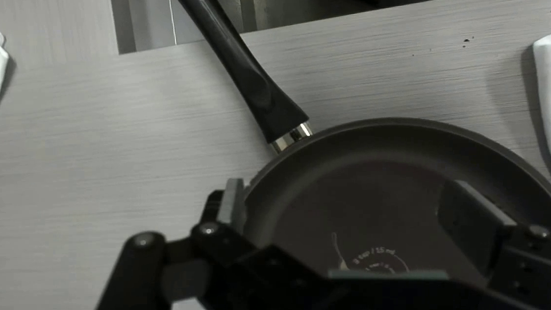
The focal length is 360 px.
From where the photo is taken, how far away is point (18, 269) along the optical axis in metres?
0.452

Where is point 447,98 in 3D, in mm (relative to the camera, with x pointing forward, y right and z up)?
(340, 162, 53)

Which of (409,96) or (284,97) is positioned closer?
(284,97)

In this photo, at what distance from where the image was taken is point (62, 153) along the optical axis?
0.422m

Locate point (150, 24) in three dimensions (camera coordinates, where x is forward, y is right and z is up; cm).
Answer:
(45.5, -15.8, 16.6)

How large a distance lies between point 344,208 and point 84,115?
310 millimetres

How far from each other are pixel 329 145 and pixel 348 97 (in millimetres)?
60

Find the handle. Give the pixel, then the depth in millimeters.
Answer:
(247, 73), 293 millimeters

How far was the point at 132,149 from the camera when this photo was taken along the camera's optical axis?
0.405 m

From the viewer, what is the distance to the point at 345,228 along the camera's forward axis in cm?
36.3

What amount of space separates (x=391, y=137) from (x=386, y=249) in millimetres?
116

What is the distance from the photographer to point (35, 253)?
445 mm

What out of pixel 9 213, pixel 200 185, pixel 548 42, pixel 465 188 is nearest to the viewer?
pixel 465 188

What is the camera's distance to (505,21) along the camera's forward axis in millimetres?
323

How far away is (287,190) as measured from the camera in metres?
0.363

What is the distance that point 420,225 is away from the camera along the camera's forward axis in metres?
0.349

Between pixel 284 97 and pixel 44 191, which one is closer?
pixel 284 97

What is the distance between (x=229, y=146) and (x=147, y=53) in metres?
0.136
